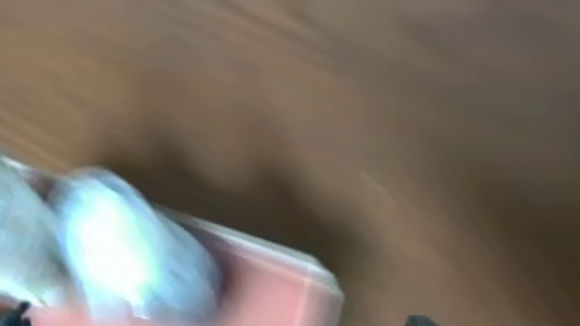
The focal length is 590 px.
**Question:** What's the camera's distance to the surface at column 396, row 306?
**Answer:** ~38.1 cm

**Question:** i need the depth for the surface at column 456, row 57
**Answer:** ~44.8 cm

**Question:** Of the surface at column 363, row 4 and the surface at column 46, row 237, which lies nearer to the camera?
**Answer:** the surface at column 46, row 237

**Question:** Quick one: depth of the surface at column 562, row 195?
**Answer:** ~41.0 cm

